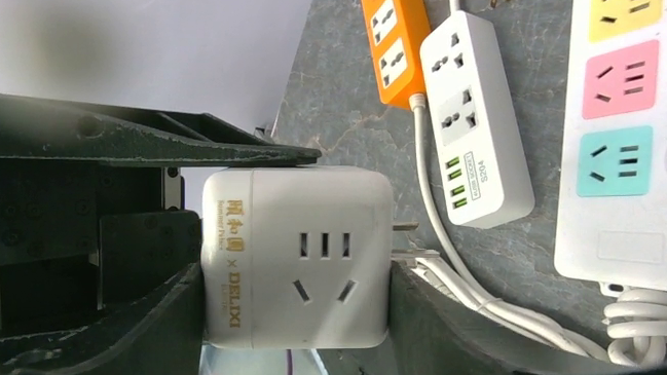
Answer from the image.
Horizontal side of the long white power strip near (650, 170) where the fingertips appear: left
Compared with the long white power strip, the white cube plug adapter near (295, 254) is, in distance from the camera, closer.
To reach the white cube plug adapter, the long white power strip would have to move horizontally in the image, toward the left.
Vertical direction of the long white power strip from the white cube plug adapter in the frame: up
